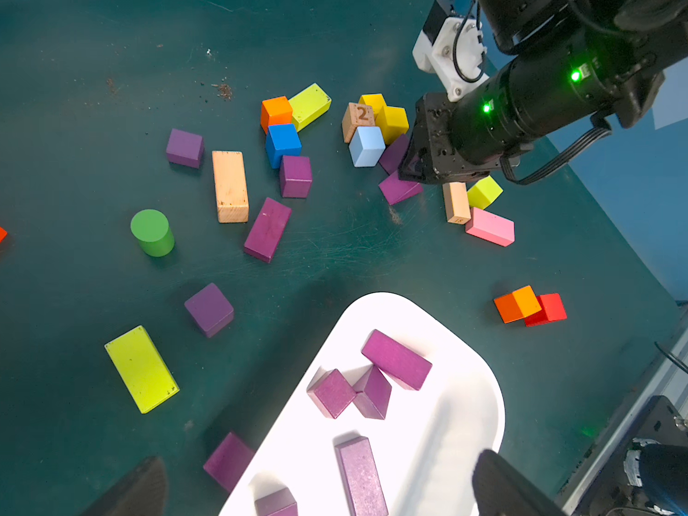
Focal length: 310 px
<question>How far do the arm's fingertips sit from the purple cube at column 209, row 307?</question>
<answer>Right now, the purple cube at column 209, row 307 is 7.4 inches from the gripper tips.</answer>
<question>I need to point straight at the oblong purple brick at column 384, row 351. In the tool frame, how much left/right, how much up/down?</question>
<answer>To line the gripper up with the oblong purple brick at column 384, row 351 in its own frame, it should move 2.5 inches to the right and 4.0 inches down.</answer>
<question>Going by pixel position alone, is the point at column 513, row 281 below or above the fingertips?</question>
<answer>In the image, the point at column 513, row 281 is above the fingertips.</answer>
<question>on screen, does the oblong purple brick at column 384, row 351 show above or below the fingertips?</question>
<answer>The oblong purple brick at column 384, row 351 appears above the fingertips in the image.</answer>
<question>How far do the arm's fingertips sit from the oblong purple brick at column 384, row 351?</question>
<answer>Right now, the oblong purple brick at column 384, row 351 is 8.3 inches from the gripper tips.</answer>
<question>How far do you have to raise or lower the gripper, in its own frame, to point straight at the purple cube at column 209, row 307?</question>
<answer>For the arm to point straight at the purple cube at column 209, row 307, its up/down shift in gripper coordinates is 1.8 inches down.</answer>
